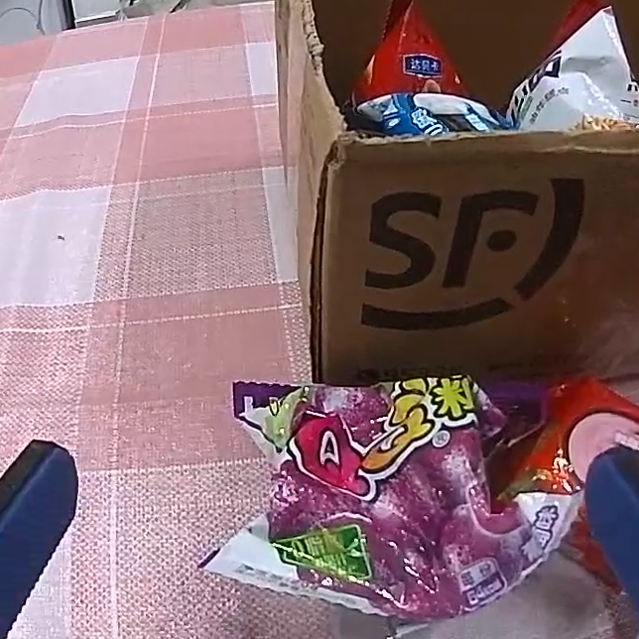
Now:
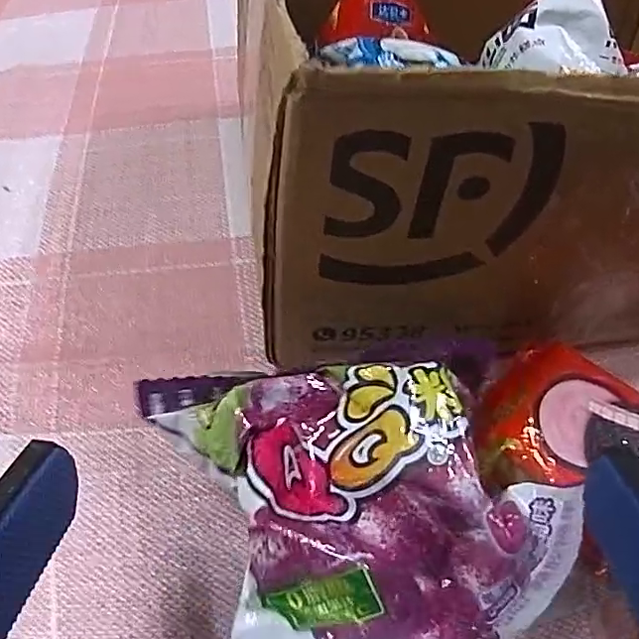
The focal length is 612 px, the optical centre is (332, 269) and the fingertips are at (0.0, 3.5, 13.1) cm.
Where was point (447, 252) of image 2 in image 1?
[480, 298]
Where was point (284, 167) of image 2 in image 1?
[327, 229]
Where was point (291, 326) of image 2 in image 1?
[336, 370]
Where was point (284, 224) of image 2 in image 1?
[328, 280]
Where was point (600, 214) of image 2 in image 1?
[621, 258]
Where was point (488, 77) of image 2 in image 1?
[511, 140]
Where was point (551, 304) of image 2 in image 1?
[578, 342]
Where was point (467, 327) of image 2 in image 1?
[500, 366]
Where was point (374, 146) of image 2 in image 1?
[408, 206]
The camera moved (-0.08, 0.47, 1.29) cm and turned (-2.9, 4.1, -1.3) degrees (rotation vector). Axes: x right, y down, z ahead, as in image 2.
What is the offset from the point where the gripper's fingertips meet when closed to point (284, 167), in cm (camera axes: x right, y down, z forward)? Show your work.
Same point in image 1: (327, 229)
Lens distortion: small
With the camera's turn undone = (327, 229) rotated by (2.9, -4.1, 1.3) degrees = (284, 197)
Disparity in y = 197 - 167 = 30 px
Pixels from centre = 197 - 269 = -72 px
Depth = (focal length × move down - pixels from centre × move ahead) / disparity = (612 × 0.47 - (-72) × 1.29) / 30 = (287.64 - (-92.88)) / 30 = 380.52 / 30 = 12.7 cm
Right of the camera = (x - centre x) × depth / focal length = (284 - 332) × 12.7 / 612 = -1.0 cm
Down from the camera = (y - centre y) × depth / focal length = (167 - 269) × 12.7 / 612 = -2.1 cm
From the fingertips = (right, down, depth) - fingertips = (-1.0, -2.1, 12.7) - (0.0, 3.5, 13.1) = (-1.0, -5.6, -0.4) cm
Between the fingers? no
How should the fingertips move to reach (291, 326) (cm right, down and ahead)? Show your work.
Same point in image 1: (336, 370)
Lens distortion: too large to triangulate
Estimated depth ≈ 16.7 cm
Right of the camera = (x - centre x) × depth / focal length = (291 - 332) × 16.7 / 612 = -1.1 cm
Down from the camera = (y - centre y) × depth / focal length = (326 - 269) × 16.7 / 612 = 1.6 cm
From the fingertips = (right, down, depth) - fingertips = (-1.1, 1.6, 16.7) - (0.0, 3.5, 13.1) = (-1.1, -1.9, 3.6) cm
Between the fingers? no
